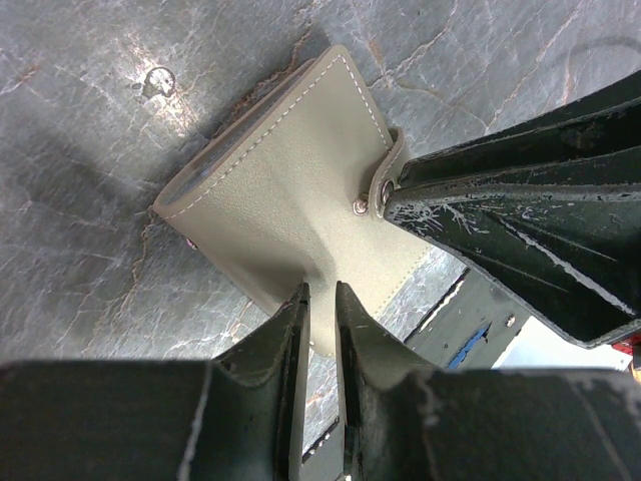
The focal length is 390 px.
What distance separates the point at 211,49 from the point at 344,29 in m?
0.051

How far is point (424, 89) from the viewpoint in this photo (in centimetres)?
17.4

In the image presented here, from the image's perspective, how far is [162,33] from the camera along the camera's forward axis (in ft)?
0.355

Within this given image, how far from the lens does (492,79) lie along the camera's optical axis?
7.86 inches

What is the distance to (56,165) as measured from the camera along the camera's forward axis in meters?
0.104

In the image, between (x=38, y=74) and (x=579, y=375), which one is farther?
(x=38, y=74)

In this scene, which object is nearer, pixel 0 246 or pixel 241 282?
pixel 0 246

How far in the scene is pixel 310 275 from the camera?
148 mm

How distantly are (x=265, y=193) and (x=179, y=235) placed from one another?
0.111 ft

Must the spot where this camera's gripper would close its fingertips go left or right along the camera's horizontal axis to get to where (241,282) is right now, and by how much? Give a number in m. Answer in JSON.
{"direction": "left", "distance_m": 0.027}

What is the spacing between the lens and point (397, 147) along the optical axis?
0.147m

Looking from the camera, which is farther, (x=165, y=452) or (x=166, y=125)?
(x=166, y=125)

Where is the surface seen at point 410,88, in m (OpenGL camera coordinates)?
(0.036, 0.066, -0.169)

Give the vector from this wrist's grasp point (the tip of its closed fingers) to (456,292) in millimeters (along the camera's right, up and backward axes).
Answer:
(85, -13, -101)

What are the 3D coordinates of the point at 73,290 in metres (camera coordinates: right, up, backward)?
(-0.076, -0.015, -0.117)

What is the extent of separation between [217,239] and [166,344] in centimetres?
4.9

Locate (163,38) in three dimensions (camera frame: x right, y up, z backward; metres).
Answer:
(-0.046, 0.057, -0.109)

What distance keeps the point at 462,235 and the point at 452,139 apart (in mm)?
81

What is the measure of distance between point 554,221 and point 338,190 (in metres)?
0.069

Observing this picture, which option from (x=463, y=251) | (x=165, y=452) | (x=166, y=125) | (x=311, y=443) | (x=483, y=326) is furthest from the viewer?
(x=483, y=326)

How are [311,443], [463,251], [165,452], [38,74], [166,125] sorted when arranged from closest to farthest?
[165,452]
[38,74]
[166,125]
[463,251]
[311,443]

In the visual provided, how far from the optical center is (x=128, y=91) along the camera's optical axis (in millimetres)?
108

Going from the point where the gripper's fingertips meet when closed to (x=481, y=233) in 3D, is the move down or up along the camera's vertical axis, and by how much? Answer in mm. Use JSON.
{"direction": "up", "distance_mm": 22}

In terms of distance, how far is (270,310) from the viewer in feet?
0.483

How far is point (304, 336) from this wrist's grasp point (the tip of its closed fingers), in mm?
47

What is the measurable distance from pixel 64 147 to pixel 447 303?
215 mm

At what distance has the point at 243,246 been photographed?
0.127 m
